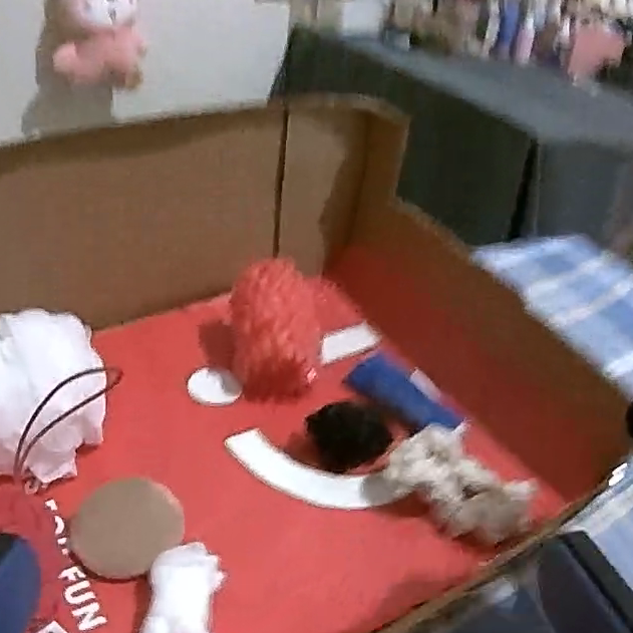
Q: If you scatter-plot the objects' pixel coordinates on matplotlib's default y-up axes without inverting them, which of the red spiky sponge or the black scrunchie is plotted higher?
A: the black scrunchie
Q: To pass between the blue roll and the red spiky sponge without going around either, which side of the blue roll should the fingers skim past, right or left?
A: left
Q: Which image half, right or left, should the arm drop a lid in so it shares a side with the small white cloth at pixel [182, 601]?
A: left
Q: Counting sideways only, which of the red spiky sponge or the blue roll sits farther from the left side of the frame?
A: the blue roll
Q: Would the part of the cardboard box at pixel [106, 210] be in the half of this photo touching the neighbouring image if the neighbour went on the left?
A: yes
